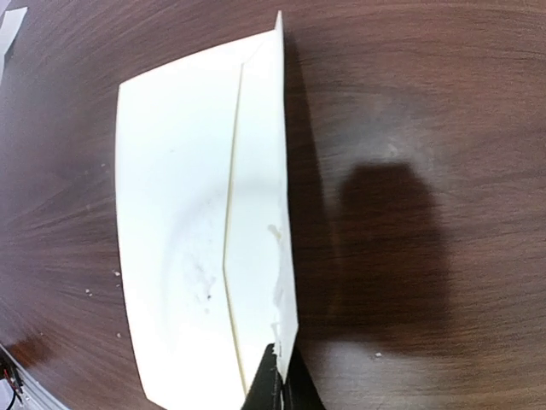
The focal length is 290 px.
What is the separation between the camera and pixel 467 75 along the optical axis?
9.4 centimetres

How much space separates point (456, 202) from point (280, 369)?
0.09 m

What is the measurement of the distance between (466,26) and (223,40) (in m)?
0.12

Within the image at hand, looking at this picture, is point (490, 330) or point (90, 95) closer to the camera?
point (490, 330)

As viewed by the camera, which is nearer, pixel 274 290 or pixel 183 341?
pixel 274 290

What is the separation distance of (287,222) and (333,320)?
4.8cm

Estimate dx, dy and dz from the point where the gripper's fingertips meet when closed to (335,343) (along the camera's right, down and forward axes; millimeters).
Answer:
(25, 9, 26)

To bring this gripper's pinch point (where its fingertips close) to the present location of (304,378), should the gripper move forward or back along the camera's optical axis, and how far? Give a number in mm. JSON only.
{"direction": "back", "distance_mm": 23}

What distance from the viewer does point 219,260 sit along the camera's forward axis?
136 millimetres

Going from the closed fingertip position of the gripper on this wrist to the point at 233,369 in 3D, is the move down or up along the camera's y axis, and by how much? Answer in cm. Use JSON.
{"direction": "down", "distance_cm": 3.5}

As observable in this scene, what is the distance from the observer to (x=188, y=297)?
0.14m

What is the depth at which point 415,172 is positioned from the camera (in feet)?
0.34

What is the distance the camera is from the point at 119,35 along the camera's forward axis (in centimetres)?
16.2

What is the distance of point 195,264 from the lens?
0.14 metres

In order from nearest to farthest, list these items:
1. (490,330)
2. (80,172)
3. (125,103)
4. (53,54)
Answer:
(490,330)
(125,103)
(80,172)
(53,54)

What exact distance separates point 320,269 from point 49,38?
13.74 inches

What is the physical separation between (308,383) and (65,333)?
266mm

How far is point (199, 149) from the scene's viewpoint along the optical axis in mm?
138

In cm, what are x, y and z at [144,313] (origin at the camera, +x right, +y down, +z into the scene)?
(-8.3, 6.9, 15.9)

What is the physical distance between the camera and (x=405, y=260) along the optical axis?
0.352 ft

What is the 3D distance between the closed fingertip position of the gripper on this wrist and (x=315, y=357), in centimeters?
3.8

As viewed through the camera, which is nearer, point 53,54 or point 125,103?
point 125,103

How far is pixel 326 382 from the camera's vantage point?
0.12 meters

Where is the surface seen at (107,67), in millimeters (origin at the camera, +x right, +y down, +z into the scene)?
(-121, -96, 167)

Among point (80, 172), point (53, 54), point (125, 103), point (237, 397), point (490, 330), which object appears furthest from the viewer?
point (53, 54)

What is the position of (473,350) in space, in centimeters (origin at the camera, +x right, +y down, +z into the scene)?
(8.7, 6.5, 9.6)

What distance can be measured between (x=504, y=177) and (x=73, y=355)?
0.35 meters
